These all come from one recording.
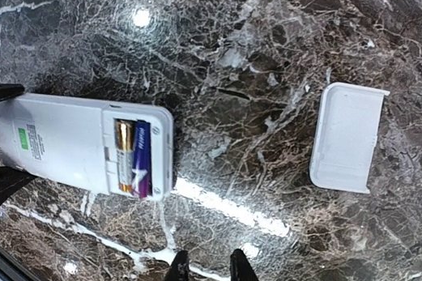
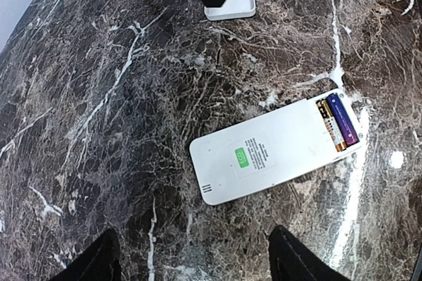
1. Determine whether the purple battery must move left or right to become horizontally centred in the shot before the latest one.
right
